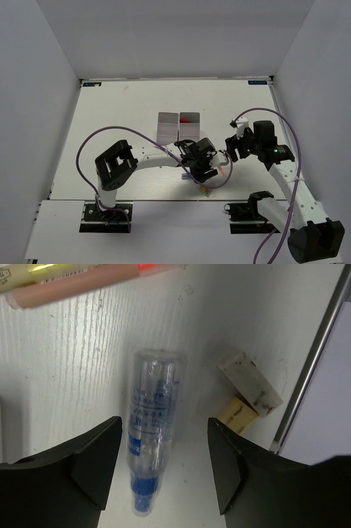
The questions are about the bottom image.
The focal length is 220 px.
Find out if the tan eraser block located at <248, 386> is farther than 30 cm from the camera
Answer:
No
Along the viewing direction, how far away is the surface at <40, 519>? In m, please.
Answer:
The camera is 0.065 m from the surface at <40, 519>.
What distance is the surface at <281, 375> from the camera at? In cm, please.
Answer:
Its depth is about 16.8 cm.
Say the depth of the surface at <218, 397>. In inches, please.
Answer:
Roughly 6.7 in.
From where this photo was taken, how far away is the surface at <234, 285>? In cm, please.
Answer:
Estimated at 14.2 cm.
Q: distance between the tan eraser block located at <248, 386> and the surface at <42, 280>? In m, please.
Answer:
They're about 0.149 m apart.
